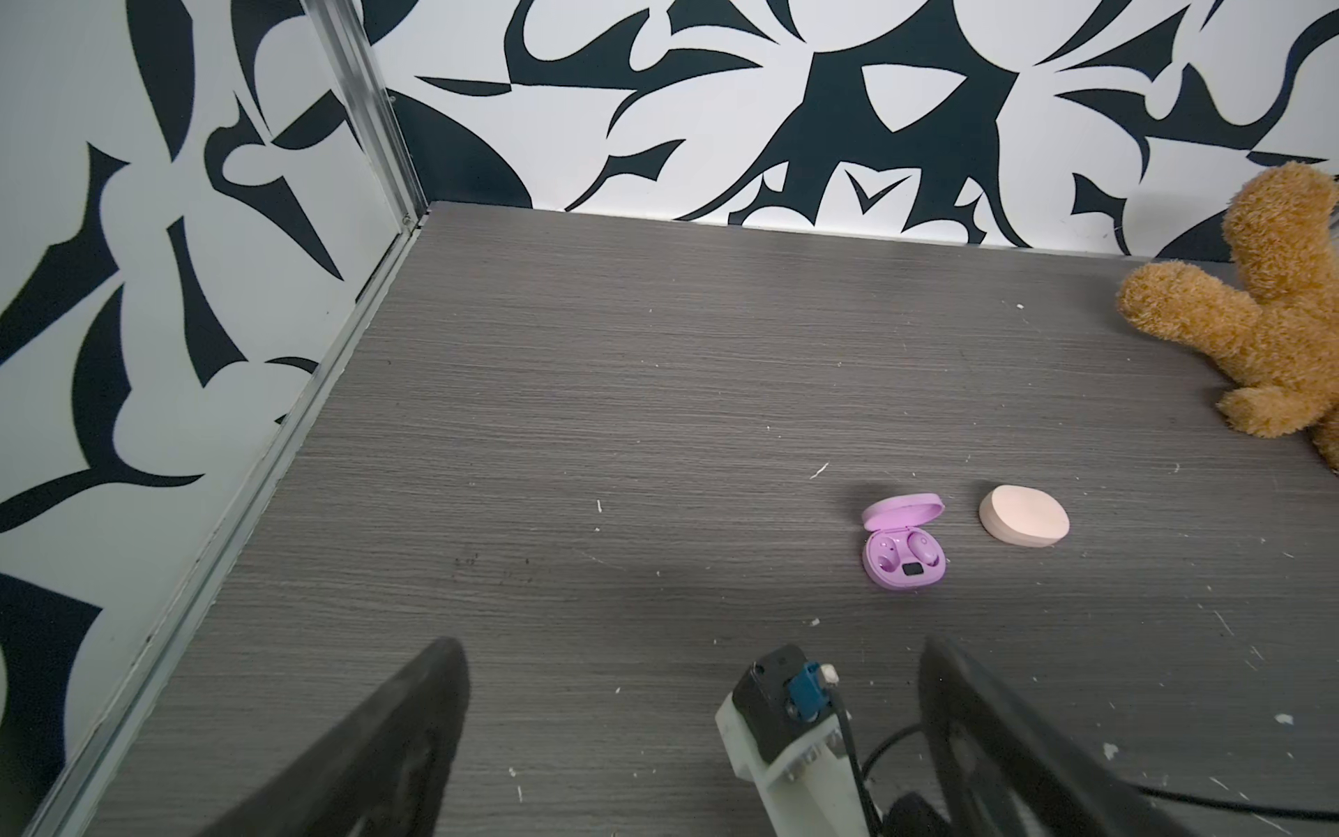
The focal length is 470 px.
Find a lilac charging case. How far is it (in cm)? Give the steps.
Pixel: (904, 556)
Edges: (865, 543), (935, 540)
Size in pixels = √((935 - 865)² + (543 - 540)²) = 70 px
Physical size ≈ 5.4 cm
Distance from the camera = focal length · physical size / size in pixels = 470 · 5.4 / 70 = 36.3 cm
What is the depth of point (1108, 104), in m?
0.547
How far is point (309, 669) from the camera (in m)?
0.294
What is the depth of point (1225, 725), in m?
0.314
